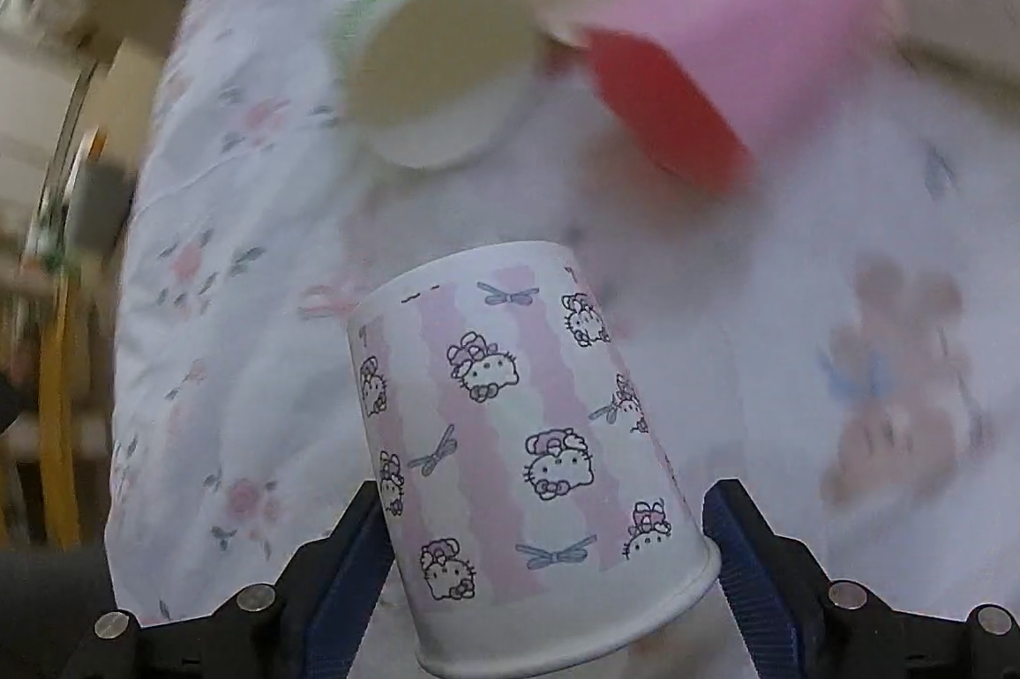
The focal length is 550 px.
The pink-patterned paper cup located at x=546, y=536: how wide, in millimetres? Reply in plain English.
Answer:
From the image, the width of the pink-patterned paper cup located at x=546, y=536 is estimated at 55 mm.
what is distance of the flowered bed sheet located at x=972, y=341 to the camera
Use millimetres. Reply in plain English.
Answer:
The flowered bed sheet located at x=972, y=341 lies at roughly 134 mm from the camera.
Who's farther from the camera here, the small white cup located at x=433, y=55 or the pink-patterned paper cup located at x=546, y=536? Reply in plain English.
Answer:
Of the two, the small white cup located at x=433, y=55 and the pink-patterned paper cup located at x=546, y=536, the farther is the small white cup.
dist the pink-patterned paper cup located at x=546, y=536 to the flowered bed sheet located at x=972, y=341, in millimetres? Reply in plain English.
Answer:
The 3D distance between the pink-patterned paper cup located at x=546, y=536 and the flowered bed sheet located at x=972, y=341 comes to 145 mm.
